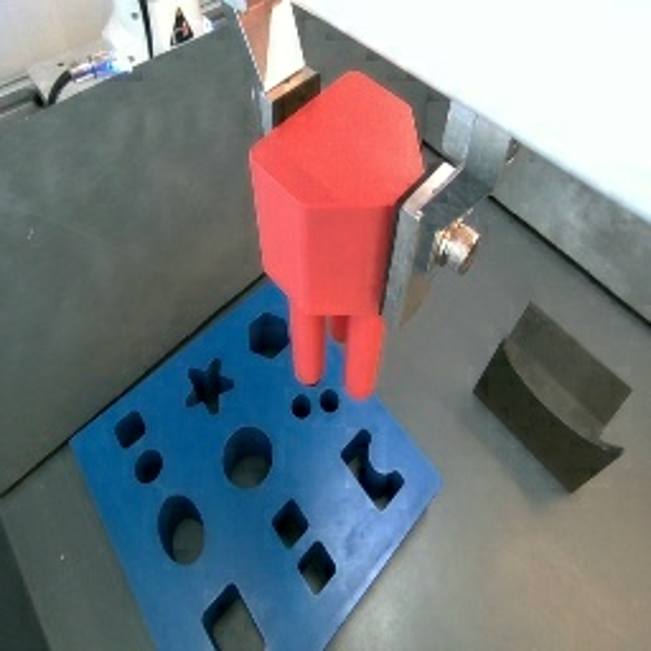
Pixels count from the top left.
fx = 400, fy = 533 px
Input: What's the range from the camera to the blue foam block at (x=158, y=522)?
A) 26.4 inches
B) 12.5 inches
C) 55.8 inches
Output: B
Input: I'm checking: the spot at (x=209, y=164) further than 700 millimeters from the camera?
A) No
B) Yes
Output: A
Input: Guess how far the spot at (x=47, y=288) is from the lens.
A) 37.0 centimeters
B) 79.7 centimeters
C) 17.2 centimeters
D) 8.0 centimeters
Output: A
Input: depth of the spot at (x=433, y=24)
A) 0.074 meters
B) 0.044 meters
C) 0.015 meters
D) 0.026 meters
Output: A
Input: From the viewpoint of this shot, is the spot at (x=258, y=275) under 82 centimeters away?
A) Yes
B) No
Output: A
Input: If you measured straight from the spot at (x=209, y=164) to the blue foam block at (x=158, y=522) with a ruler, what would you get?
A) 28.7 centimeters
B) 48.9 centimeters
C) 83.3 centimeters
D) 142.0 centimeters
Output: A
